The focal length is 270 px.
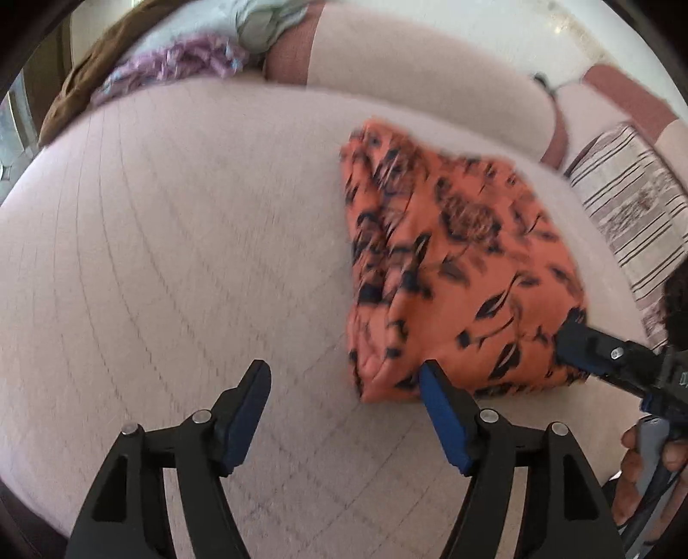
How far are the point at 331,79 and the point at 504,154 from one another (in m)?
0.368

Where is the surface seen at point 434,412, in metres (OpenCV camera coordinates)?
(0.034, 0.044, 0.088)

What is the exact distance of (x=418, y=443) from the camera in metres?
0.110

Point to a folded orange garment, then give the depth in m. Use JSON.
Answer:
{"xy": [451, 275], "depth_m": 0.141}

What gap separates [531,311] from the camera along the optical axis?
135 mm

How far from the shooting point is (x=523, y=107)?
40.4 cm

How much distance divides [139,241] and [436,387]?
18.1 cm

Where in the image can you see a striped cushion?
(624, 215)

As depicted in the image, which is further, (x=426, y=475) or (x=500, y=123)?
(x=500, y=123)

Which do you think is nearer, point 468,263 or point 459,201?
point 468,263

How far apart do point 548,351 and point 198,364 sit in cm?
19.6

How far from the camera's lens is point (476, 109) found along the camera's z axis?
0.427 meters

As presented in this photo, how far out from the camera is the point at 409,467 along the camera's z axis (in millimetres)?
103

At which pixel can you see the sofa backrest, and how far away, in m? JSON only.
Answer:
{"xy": [430, 77], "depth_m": 0.391}

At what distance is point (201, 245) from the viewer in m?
0.141

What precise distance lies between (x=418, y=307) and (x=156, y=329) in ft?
0.433

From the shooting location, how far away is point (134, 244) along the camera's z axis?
125 millimetres

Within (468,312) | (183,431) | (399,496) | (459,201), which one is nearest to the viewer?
(183,431)

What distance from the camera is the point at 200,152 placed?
190mm

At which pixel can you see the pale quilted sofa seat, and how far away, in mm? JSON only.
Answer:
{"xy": [193, 258], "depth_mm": 135}

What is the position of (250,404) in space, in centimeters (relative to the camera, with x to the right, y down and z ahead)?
(-3.2, 3.8, 8.2)
